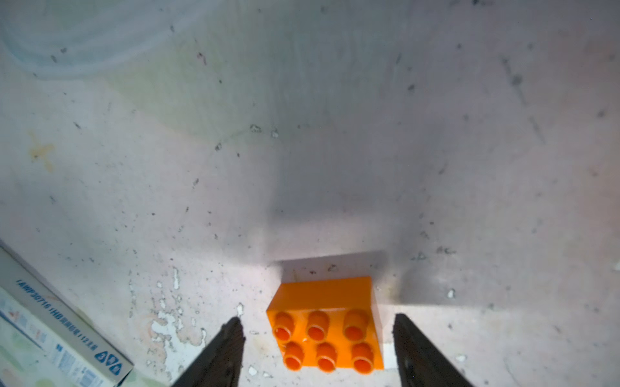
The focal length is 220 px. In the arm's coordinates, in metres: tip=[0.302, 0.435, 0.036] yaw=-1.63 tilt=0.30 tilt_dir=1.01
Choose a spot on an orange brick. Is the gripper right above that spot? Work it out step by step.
Orange brick: at (325, 335)
Spot straight below the gripper: (314, 324)
Gap right in the picture ≈ 0.007 m
Gap up in the picture ≈ 0.003 m
Picture right, in the arm's axes = (cos(yaw), sin(yaw)) = (cos(-1.63), sin(-1.63)) = (-0.059, -0.998)
Picture up, in the arm's axes = (-sin(yaw), cos(yaw)) = (0.998, -0.059)
Move = gap right × picture right + gap up × picture up = 0.007 × (-0.059, -0.998) + 0.003 × (0.998, -0.059) = (0.003, -0.007) m
New position = tip + move = (0.302, 0.435) + (0.003, -0.007) = (0.305, 0.428) m
Distance to move = √(0.003² + (-0.007)²) = 0.008 m
Lined up (within 0.02 m)? 0.008 < 0.02, so yes
